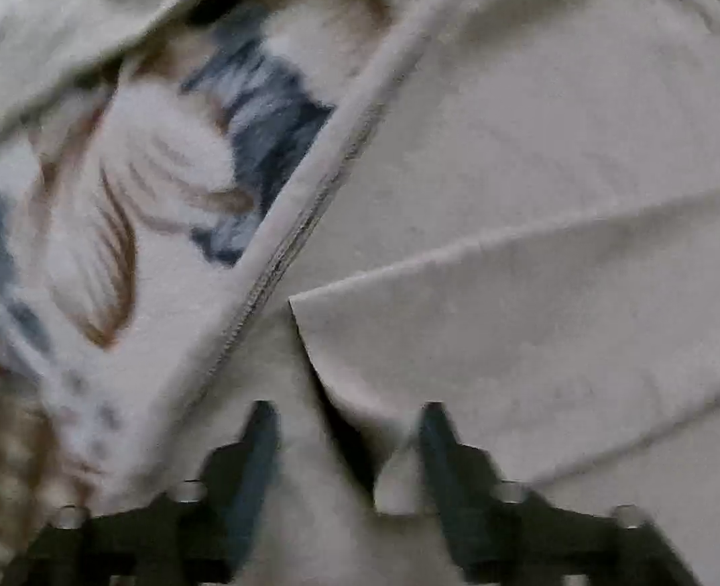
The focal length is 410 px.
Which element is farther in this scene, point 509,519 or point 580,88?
point 580,88

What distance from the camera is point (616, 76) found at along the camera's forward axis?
129mm

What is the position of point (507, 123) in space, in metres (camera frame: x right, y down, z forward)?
(0.052, -0.059, 0.130)

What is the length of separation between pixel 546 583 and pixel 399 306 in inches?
3.36

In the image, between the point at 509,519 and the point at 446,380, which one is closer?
the point at 509,519

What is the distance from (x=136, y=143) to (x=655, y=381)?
0.21 meters

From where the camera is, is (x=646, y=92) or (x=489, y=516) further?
(x=646, y=92)

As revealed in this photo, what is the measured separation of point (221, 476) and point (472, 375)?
0.08m

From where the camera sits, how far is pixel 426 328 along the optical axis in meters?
0.12

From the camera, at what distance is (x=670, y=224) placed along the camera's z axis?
5.01 inches

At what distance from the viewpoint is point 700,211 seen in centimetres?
12.7

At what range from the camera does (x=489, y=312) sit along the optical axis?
12.0 centimetres

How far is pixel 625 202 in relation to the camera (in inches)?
5.03

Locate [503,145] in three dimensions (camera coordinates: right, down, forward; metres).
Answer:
(0.049, -0.050, 0.130)

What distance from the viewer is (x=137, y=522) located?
62 mm

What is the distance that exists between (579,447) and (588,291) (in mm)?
50

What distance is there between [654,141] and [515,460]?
134 mm

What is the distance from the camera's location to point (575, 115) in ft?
0.42

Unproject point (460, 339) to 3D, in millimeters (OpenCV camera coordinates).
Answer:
(30, 14, 119)

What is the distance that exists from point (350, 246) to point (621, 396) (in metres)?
0.10

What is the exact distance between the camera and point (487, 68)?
0.429 ft
